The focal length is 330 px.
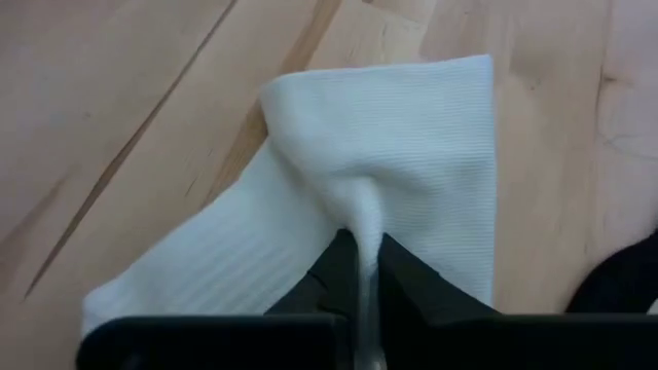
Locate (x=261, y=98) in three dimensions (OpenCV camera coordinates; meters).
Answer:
(-0.028, -0.037, 0.133)

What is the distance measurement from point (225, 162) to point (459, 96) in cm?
9.6

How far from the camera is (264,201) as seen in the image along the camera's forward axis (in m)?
0.127

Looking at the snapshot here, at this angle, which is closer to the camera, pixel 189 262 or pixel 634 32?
pixel 189 262

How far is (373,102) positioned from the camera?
12.9cm

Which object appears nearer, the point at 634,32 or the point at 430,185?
the point at 430,185

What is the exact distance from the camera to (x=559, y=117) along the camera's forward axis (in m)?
0.144

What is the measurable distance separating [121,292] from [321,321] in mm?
104

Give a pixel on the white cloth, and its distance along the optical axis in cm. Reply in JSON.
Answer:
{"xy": [400, 163], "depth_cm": 11.8}

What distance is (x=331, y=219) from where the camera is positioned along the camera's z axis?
121 millimetres

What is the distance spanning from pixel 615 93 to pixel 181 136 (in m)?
0.191

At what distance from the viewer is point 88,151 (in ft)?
0.410

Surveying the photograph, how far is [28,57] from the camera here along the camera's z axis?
13.3cm

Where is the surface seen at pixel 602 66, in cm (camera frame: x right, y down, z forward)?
(12.8, -5.8, 15.5)

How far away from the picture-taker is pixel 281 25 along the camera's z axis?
0.481 ft

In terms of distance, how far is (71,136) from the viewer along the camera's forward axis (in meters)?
0.126

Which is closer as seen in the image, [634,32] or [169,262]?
[169,262]

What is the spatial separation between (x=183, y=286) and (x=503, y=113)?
0.145 metres
